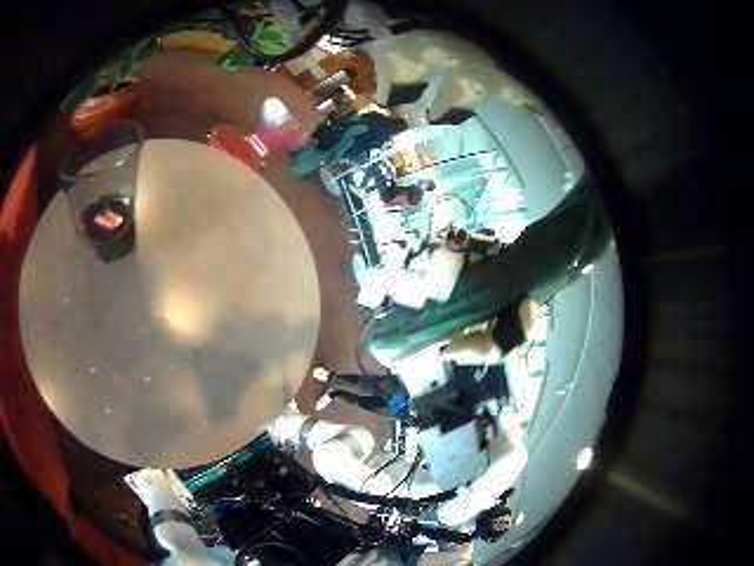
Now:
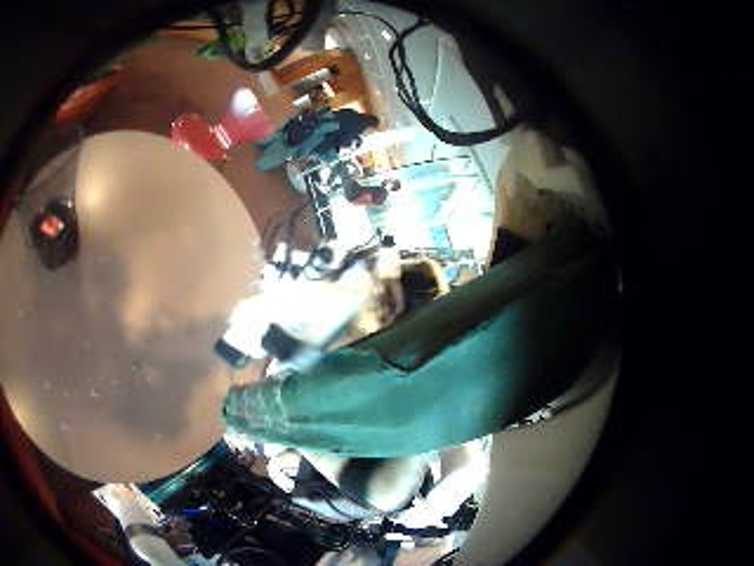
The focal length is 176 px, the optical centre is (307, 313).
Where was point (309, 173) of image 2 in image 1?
[343, 176]
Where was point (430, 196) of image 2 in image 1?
[464, 194]
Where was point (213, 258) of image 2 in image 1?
[267, 257]
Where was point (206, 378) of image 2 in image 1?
[262, 370]
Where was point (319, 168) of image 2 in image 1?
[352, 171]
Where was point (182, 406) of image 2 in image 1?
[235, 395]
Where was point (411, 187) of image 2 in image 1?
[444, 185]
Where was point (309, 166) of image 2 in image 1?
[342, 169]
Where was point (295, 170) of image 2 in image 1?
[329, 175]
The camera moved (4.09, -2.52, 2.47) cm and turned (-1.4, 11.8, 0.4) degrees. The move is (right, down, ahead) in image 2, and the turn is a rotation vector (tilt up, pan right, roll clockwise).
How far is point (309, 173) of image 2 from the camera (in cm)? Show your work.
In image 1: (343, 176)
Lens distortion: too large to triangulate
Depth ~ 249.4 cm
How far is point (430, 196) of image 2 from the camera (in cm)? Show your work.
In image 1: (464, 194)
Lens distortion: too large to triangulate
Depth ~ 280.6 cm
